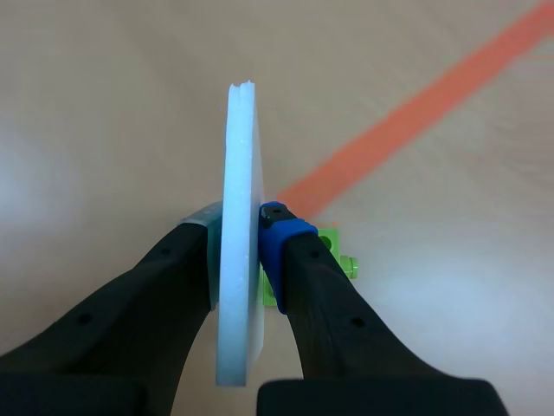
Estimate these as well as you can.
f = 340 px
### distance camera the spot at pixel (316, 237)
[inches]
3.9 inches

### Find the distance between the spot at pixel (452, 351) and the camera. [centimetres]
15.5 centimetres

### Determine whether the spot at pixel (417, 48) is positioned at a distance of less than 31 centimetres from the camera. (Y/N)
Y

